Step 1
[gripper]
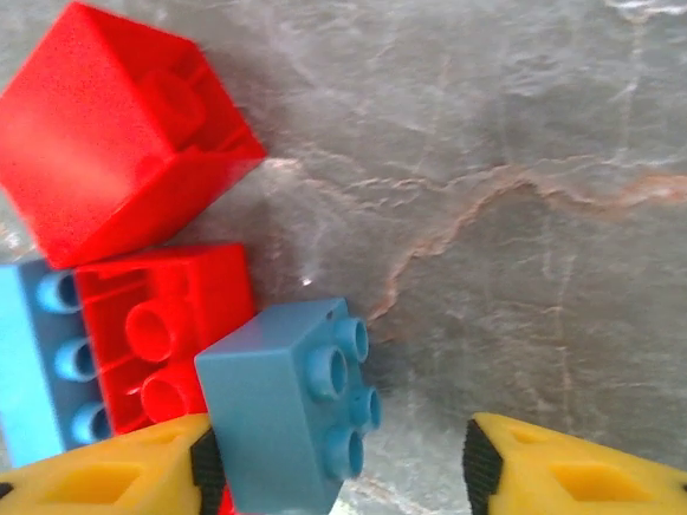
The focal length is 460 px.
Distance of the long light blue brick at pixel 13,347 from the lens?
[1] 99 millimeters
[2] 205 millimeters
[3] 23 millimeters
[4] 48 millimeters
[1] 99 millimeters

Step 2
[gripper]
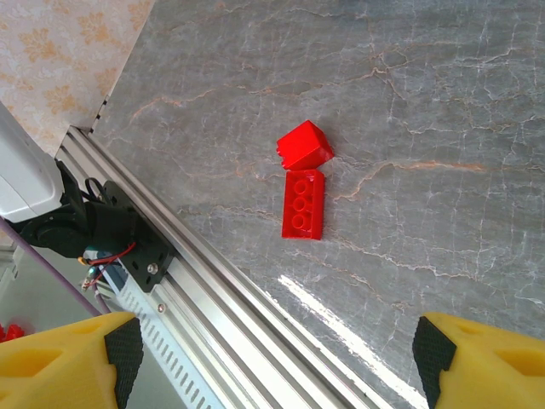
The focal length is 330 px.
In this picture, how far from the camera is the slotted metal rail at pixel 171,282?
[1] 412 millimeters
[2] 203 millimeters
[1] 412 millimeters

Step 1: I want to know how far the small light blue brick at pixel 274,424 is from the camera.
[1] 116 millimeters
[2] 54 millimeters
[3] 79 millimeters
[3] 79 millimeters

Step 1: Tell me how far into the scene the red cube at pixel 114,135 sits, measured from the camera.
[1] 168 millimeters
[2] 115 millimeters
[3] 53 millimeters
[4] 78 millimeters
[4] 78 millimeters

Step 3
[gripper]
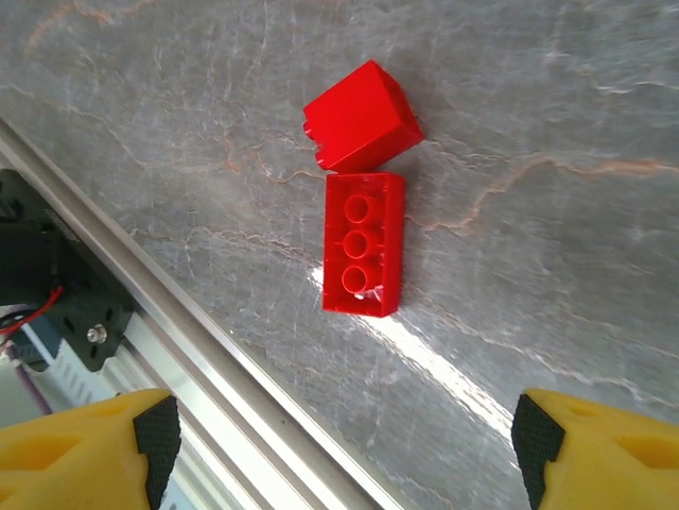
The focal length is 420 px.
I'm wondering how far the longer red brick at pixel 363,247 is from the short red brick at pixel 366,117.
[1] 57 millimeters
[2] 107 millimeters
[1] 57 millimeters

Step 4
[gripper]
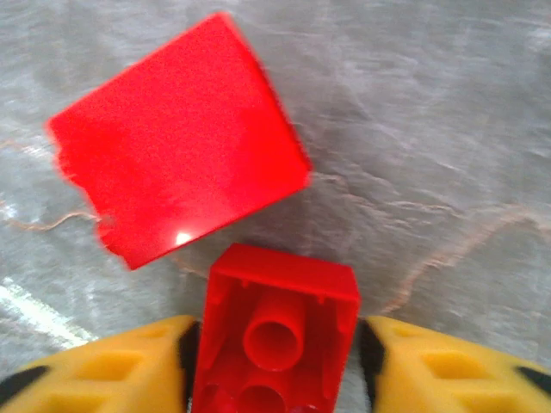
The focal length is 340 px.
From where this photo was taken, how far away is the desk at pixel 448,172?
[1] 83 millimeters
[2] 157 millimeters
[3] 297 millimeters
[1] 83 millimeters

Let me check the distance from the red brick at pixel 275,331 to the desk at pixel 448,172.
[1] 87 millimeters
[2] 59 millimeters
[2] 59 millimeters

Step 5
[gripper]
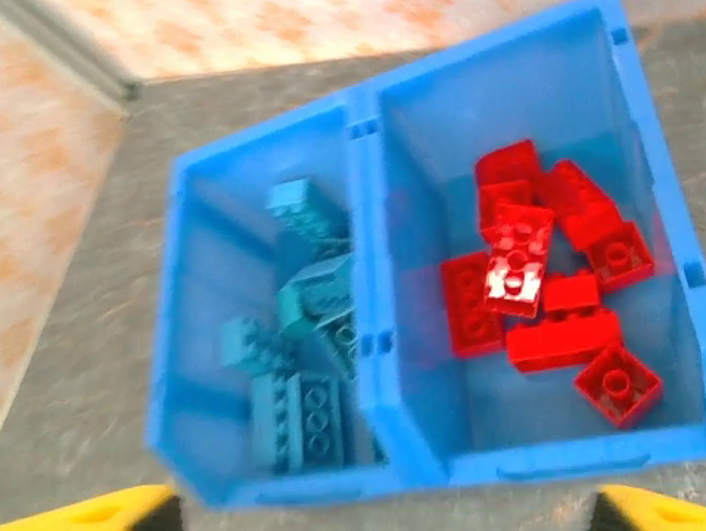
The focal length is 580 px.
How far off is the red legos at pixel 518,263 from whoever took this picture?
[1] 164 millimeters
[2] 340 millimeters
[2] 340 millimeters

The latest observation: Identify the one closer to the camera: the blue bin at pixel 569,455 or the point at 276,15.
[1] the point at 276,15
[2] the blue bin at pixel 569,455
[2] the blue bin at pixel 569,455

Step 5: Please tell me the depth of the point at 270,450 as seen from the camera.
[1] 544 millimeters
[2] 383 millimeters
[2] 383 millimeters

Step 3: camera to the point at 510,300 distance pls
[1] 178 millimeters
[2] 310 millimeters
[1] 178 millimeters

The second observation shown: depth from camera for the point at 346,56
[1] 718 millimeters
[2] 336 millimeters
[2] 336 millimeters

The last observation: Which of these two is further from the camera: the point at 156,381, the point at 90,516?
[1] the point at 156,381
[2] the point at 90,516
[1] the point at 156,381

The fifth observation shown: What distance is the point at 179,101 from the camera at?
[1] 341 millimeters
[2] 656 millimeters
[2] 656 millimeters

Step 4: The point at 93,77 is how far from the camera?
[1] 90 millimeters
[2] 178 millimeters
[1] 90 millimeters

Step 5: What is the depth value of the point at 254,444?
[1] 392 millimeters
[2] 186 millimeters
[1] 392 millimeters

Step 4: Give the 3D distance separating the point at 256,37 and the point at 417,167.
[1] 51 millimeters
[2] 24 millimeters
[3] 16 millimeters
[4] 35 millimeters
[1] 51 millimeters

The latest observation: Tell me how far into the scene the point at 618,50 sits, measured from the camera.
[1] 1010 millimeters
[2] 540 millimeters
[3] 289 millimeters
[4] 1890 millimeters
[3] 289 millimeters

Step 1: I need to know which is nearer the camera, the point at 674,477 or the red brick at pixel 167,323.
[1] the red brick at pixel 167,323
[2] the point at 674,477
[2] the point at 674,477

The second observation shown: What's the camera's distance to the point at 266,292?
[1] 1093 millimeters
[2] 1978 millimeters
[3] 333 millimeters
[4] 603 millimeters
[3] 333 millimeters

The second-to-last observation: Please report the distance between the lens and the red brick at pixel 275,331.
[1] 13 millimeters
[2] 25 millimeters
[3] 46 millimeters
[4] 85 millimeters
[4] 85 millimeters

